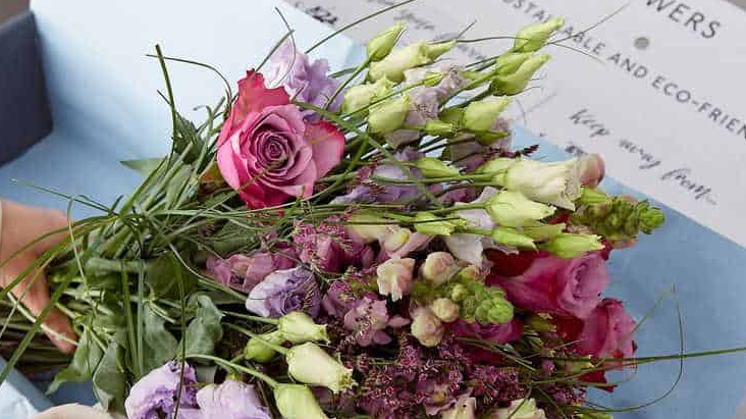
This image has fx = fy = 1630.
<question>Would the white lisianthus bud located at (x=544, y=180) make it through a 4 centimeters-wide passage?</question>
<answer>yes</answer>
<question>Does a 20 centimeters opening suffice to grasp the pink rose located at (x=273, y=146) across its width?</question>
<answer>yes</answer>
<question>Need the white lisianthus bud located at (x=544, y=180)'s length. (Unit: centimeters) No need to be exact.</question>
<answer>around 6 centimeters</answer>
